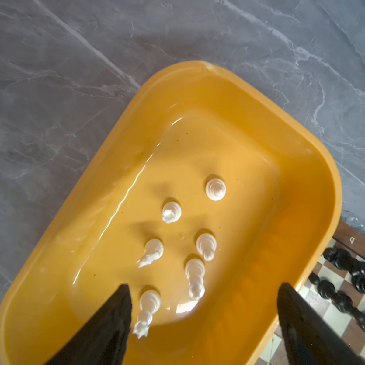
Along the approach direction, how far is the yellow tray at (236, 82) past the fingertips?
About 9.2 centimetres.
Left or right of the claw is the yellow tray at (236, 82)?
Right.
